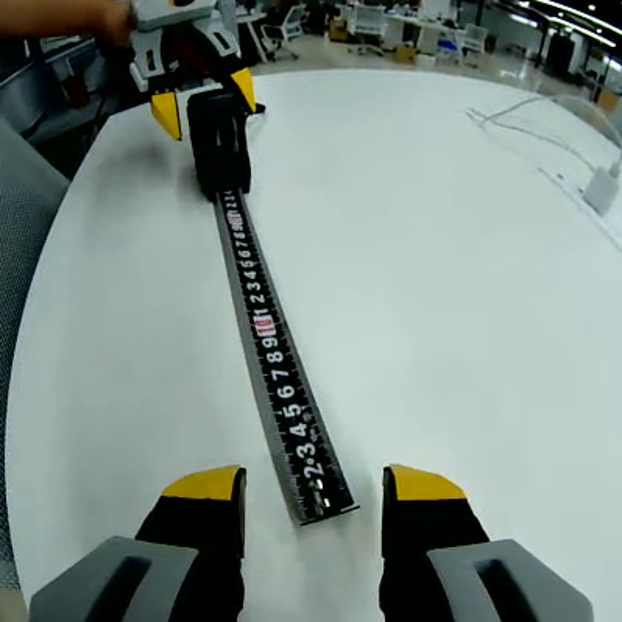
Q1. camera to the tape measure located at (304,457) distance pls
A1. 136 mm

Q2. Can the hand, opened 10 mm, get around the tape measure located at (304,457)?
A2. nope

